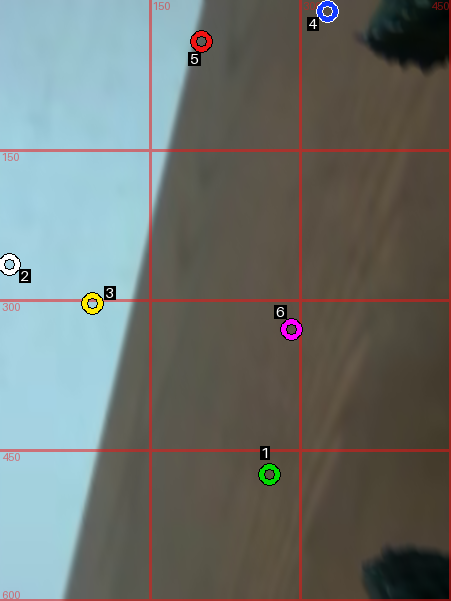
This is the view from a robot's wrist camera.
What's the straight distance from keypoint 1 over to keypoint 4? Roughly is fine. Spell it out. thirty-four centimetres
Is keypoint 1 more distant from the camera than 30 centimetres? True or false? true
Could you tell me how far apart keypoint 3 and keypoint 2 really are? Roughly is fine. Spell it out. ten centimetres
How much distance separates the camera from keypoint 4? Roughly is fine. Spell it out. forty-one centimetres
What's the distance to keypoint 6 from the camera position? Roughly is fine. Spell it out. thirty-nine centimetres
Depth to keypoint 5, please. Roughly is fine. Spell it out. fifty-nine centimetres
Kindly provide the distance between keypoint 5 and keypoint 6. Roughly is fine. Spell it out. thirty-seven centimetres
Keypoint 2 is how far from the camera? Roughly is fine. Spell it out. fifty-five centimetres
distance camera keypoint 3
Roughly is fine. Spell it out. sixty centimetres
